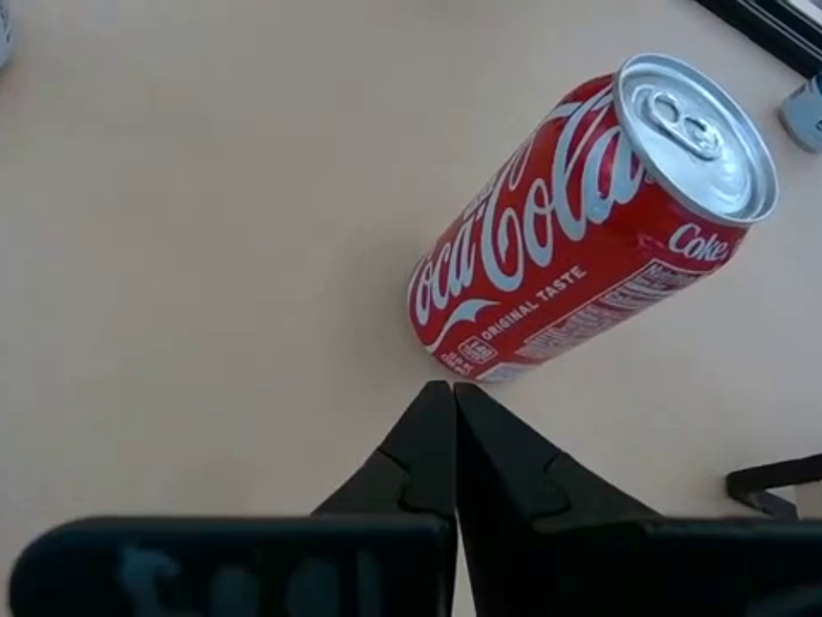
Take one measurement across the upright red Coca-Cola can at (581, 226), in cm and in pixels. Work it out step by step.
Physical span: about 6.2 cm
Opposite edges: (506, 160), (663, 299)
Span in pixels = sqrt((663 - 506)^2 + (299 - 160)^2) = 210 px
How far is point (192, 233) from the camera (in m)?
0.210
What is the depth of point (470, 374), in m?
0.222
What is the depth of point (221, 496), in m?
0.178
